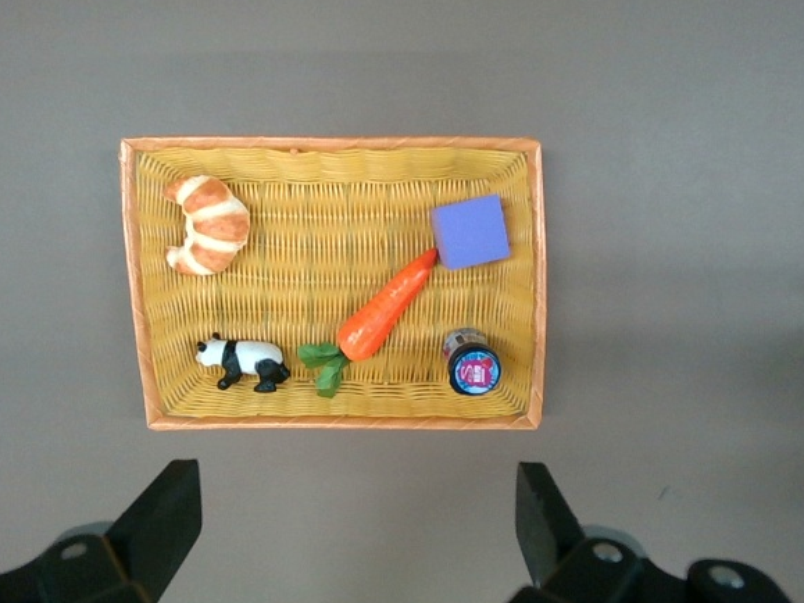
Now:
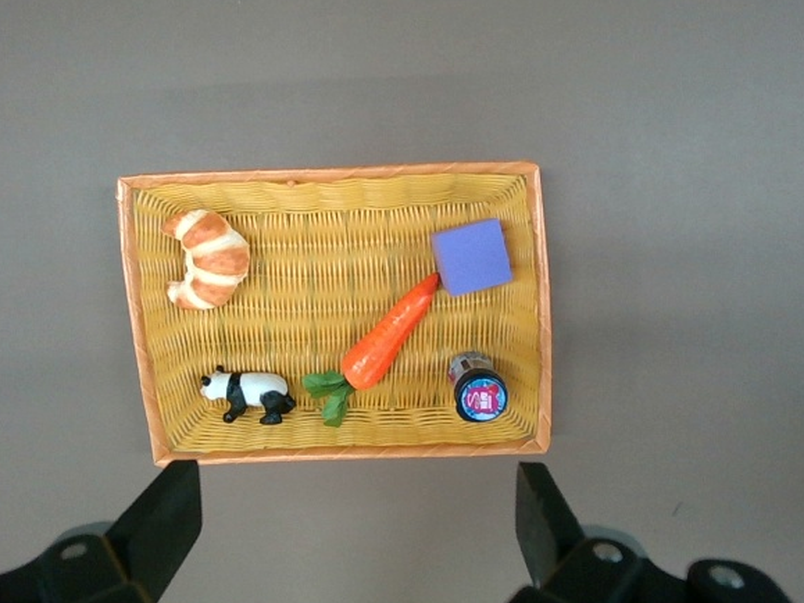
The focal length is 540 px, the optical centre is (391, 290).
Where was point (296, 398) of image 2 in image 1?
[291, 368]
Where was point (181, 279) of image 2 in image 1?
[180, 245]
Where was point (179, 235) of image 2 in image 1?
[181, 200]
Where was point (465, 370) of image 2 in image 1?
[460, 344]
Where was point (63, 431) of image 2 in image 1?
[57, 393]
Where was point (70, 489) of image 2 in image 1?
[62, 451]
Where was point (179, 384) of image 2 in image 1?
[175, 349]
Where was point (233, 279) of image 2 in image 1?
[233, 246]
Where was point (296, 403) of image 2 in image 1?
[290, 373]
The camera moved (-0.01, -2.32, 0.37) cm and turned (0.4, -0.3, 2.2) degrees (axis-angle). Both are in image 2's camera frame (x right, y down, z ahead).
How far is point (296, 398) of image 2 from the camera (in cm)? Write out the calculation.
Match in image 1: (291, 368)
Lens distortion: small
Corrected for the turn = (291, 368) rotated by (-0.4, 0.3, -2.2) degrees = (297, 376)
Shift in y = 376 − 398 = -22 px
Pixels from centre = 376 − 290 = 86 px
Depth = (focal length × move down − pixels from centre × move ahead) / shift = (540 × (-2.32) − 86 × 0.37) / (-22) = (-1252.8 − 31.82) / (-22) = -1284.62 / (-22) = 58.4 cm
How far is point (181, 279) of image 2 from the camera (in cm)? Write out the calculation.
Match in image 1: (180, 245)
Lens distortion: small
Corrected for the turn = (180, 245) rotated by (-0.4, 0.3, -2.2) degrees = (182, 257)
Shift in y = 257 − 279 = -22 px
Pixels from centre = 257 − 290 = -33 px
Depth = (focal length × move down − pixels from centre × move ahead) / shift = (540 × (-2.32) − (-33) × 0.37) / (-22) = (-1252.8 − (-12.21)) / (-22) = -1240.59 / (-22) = 56.4 cm
